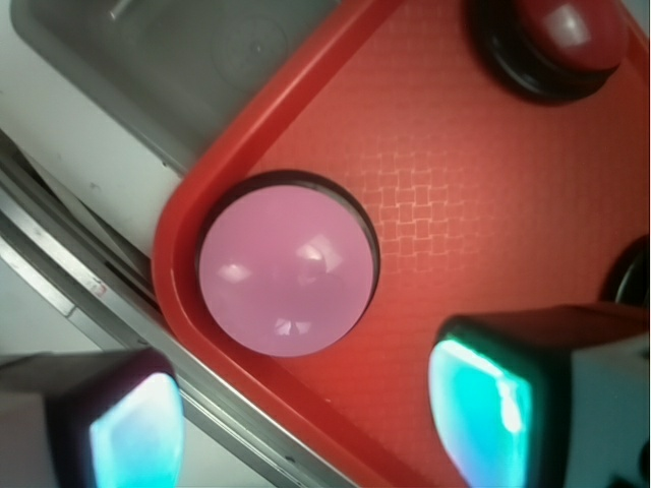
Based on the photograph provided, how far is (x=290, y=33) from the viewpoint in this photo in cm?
20.6

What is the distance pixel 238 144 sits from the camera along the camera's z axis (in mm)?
143

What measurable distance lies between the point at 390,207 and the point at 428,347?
0.076 m

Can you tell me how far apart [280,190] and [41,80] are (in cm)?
14.6

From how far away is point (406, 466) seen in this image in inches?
7.10

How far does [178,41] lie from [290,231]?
0.163 meters

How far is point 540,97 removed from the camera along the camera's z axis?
0.153 m

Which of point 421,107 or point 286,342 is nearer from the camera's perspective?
point 286,342

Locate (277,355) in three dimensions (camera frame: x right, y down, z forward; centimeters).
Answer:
(-1.3, 4.3, 13.6)

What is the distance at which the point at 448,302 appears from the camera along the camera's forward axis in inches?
6.71

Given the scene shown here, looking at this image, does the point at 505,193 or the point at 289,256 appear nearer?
the point at 289,256

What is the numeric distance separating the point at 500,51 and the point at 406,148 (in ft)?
0.201

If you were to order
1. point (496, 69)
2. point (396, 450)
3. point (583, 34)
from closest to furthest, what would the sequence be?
1. point (583, 34)
2. point (496, 69)
3. point (396, 450)

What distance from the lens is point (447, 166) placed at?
162 mm

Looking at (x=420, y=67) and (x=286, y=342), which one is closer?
(x=286, y=342)

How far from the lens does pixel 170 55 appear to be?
0.204m

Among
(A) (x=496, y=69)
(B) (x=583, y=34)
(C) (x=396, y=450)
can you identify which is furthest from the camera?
(C) (x=396, y=450)

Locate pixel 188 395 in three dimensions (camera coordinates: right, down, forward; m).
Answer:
(-0.060, 0.073, 0.163)

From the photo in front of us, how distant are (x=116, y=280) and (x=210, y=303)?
0.059 metres

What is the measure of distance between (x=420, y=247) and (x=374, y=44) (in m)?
0.100

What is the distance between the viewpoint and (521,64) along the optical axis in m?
0.143

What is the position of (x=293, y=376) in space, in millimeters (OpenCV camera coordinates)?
(-8, 66, 173)

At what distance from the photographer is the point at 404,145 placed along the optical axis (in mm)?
160
